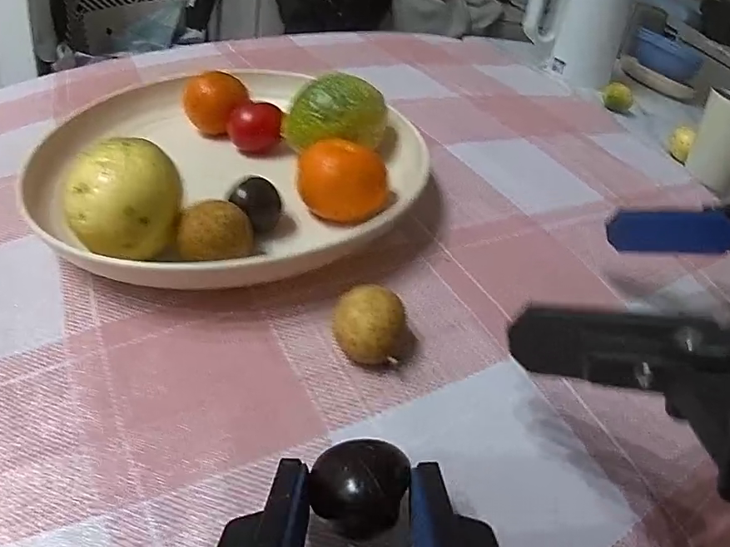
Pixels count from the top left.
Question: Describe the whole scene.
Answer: A table covered with a pink and white checked cloth holds a cream plate of round items in yellow, brown, orange, red, green and near-black. A small brown ball-like item sits on the cloth in front of the plate, and a gripper holds a dark, glossy one at the bottom of the view. Another dark tool-like part reaches in from the right, with a white pitcher-like container and a blue bowl in the background.

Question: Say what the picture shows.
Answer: A gripper holds a dark, shiny round object over a checked tablecloth, near a plate of colourful fruit-like items.

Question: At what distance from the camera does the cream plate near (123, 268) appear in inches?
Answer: about 7.3 inches

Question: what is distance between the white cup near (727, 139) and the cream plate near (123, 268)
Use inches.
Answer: about 30.9 inches

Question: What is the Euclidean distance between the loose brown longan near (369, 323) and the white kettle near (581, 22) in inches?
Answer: about 38.4 inches

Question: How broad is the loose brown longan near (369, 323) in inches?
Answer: about 1.1 inches

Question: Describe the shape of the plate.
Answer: The plate is round and shallow with a raised rim.

